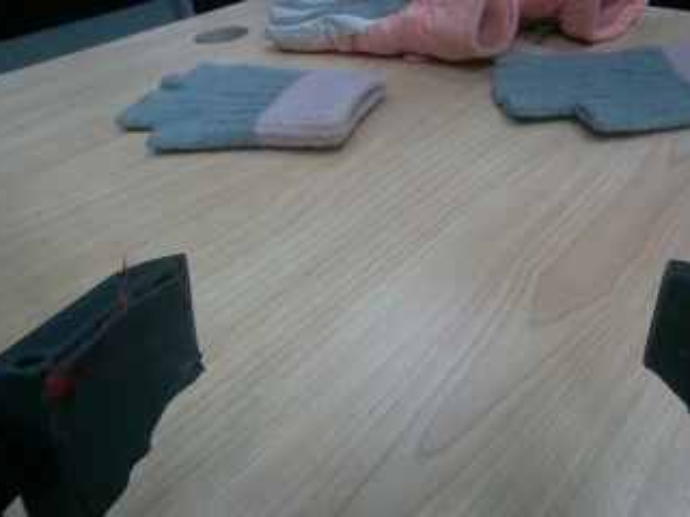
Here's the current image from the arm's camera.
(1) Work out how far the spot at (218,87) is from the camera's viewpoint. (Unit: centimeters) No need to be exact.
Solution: about 32 cm
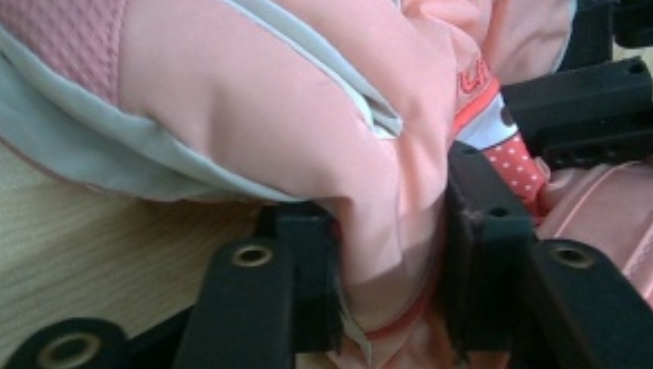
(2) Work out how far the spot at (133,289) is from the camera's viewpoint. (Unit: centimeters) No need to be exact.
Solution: about 11 cm
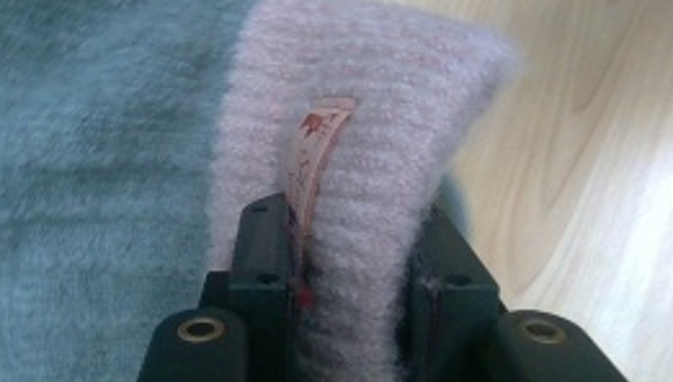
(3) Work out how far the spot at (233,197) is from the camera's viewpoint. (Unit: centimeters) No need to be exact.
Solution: about 12 cm
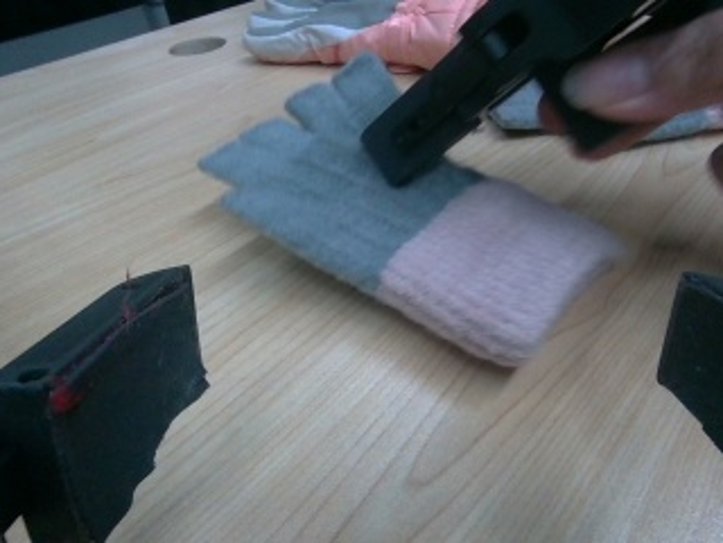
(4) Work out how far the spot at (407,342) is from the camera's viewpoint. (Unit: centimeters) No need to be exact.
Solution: about 16 cm
